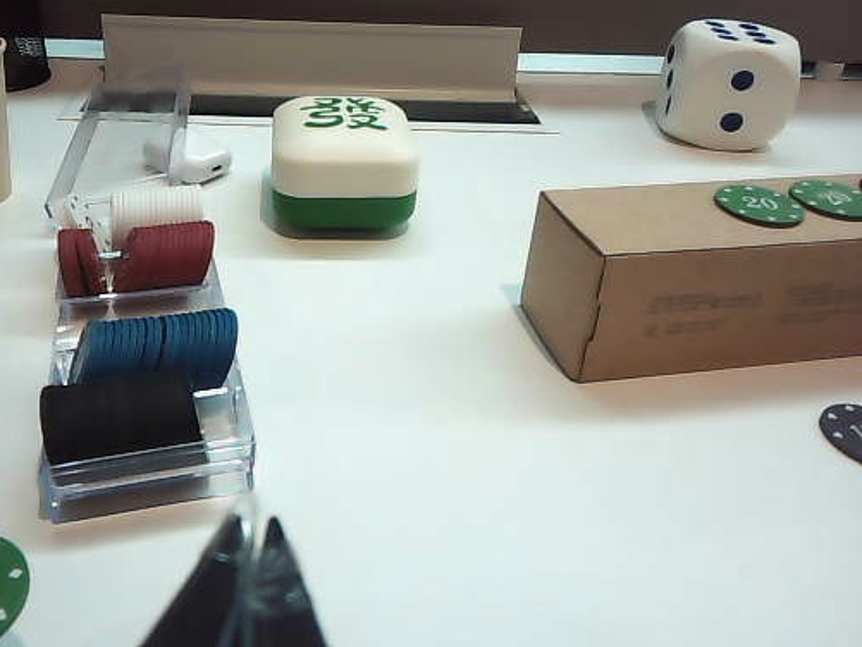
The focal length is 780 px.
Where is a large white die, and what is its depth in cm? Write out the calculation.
Pixel: (728, 80)
Opposite edges: (720, 149), (737, 21)
Apparent size = sqrt((737 - 720)^2 + (149 - 21)^2) = 129 px
Actual size ≈ 10.0 cm
Depth = focal length * actual size / apparent size = 780 * 10.0 / 129 = 60.5 cm
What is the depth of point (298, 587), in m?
0.258
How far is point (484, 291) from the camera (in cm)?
42.0
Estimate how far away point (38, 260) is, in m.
0.433
